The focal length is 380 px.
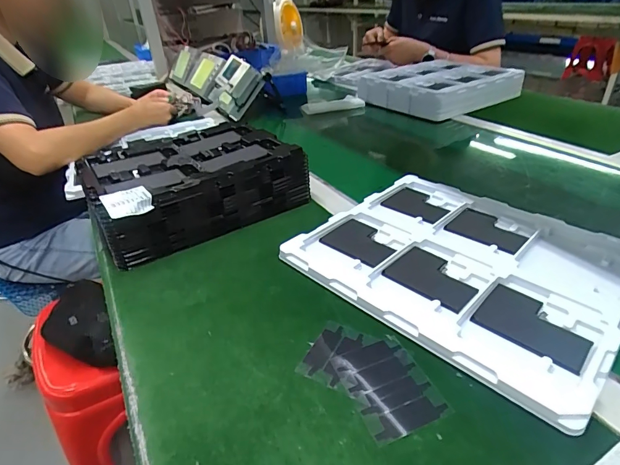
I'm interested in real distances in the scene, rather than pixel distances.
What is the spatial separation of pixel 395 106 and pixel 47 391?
97.3cm

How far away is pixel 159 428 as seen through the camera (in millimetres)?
292

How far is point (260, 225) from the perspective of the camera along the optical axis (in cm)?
53.8

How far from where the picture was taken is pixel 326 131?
1.14 m

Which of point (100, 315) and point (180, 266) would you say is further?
point (100, 315)

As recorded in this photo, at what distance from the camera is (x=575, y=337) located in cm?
33.6

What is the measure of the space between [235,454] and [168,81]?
4.555 ft

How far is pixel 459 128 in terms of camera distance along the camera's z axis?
2.860 feet

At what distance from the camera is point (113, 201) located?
1.437 feet

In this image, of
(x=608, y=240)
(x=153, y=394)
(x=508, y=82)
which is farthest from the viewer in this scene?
(x=508, y=82)

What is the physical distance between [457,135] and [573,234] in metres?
0.49

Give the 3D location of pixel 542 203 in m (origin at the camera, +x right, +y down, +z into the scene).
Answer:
(0.336, -0.042, 0.551)

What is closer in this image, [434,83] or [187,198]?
[187,198]

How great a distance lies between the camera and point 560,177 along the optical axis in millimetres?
601

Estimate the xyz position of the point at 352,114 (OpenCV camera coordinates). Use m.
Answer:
(0.121, -0.335, 1.089)

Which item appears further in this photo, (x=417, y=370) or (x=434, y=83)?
(x=434, y=83)

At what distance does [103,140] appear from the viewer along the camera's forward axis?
84.8cm

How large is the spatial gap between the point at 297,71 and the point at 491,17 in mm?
609

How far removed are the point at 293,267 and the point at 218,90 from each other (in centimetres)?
75.2

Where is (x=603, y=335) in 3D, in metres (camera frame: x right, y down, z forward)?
(0.254, 0.089, 0.330)

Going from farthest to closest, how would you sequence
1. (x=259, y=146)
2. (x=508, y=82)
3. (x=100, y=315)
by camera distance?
(x=508, y=82)
(x=100, y=315)
(x=259, y=146)

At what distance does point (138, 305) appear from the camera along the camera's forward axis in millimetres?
410

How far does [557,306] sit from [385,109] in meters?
0.76
